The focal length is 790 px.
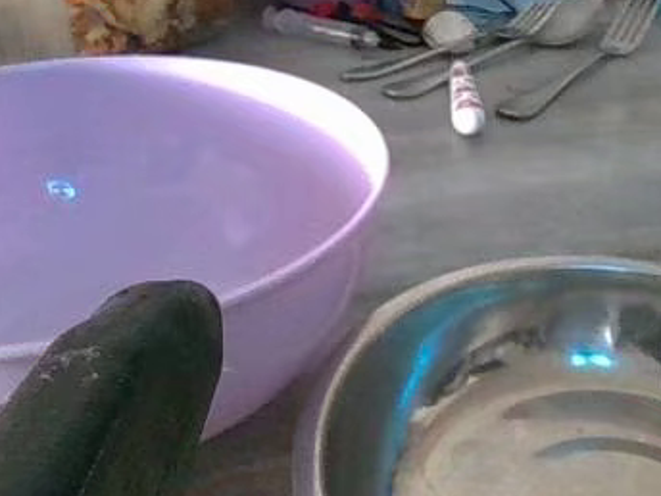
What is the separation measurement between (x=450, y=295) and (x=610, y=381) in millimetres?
45

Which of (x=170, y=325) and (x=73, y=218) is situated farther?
(x=73, y=218)

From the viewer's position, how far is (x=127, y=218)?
0.756 ft

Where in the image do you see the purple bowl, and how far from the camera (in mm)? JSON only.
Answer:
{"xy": [25, 233], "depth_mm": 221}

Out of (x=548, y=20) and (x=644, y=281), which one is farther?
(x=548, y=20)

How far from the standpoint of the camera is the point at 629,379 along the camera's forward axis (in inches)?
7.42

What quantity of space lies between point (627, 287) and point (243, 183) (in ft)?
0.36

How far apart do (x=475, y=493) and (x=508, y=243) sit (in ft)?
0.38

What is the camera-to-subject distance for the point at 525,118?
0.37 metres

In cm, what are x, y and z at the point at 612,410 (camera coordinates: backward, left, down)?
(-18.4, -6.8, 3.9)

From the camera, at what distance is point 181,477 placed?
3.50 inches

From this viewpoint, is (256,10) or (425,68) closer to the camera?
(425,68)

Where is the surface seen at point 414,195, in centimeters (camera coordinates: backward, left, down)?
(-29.8, -3.2, -2.0)

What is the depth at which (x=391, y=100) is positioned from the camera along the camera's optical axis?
1.254ft

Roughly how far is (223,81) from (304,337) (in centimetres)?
10.1

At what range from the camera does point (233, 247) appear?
0.717ft

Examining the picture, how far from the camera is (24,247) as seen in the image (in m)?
0.22

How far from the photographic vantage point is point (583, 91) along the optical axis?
397 mm
